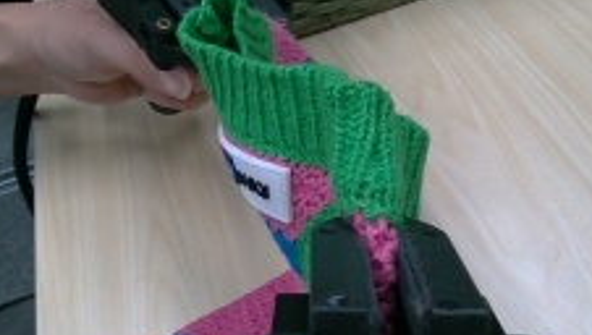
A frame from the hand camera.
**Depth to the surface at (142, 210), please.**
About 332 millimetres.

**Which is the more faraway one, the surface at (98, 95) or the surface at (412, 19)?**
The farther one is the surface at (412, 19).

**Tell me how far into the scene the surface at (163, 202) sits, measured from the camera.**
The depth is 333 millimetres.

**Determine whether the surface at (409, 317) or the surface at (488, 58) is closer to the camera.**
The surface at (409, 317) is nearer.

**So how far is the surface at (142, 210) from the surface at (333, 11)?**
It comes to 190 millimetres.

